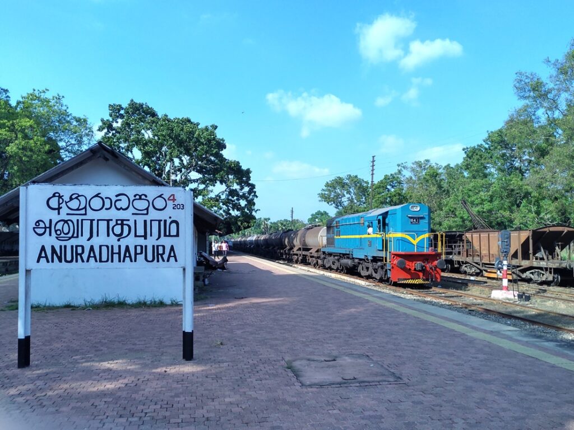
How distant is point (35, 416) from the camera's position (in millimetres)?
4332

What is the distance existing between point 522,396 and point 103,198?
602 centimetres

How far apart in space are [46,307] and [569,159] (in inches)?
1126

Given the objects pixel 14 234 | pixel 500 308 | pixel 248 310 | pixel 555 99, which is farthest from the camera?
pixel 14 234

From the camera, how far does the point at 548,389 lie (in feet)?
17.0

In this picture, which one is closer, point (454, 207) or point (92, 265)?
point (92, 265)

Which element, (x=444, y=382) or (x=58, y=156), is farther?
(x=58, y=156)

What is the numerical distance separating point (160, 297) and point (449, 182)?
138ft

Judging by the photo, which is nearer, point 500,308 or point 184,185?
point 500,308

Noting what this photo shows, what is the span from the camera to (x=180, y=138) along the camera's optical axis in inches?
1297

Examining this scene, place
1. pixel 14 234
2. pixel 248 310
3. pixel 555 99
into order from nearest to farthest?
pixel 248 310 → pixel 555 99 → pixel 14 234

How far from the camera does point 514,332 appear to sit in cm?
873

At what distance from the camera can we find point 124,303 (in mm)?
11570

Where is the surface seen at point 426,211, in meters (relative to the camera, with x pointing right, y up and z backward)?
(5.59, 0.15, -17.47)

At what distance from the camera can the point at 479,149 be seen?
53594 mm

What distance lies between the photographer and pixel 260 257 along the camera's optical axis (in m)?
49.8

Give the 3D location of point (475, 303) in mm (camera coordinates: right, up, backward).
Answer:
(5932, -2777, -13742)

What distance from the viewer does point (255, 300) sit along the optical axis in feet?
41.6

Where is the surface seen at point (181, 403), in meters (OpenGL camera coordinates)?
(-1.14, -2.04, -4.72)

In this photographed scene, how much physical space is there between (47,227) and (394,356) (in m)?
5.41

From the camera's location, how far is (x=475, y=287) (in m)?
18.4

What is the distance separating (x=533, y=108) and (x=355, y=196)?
44199 millimetres

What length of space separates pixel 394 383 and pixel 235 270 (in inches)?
779
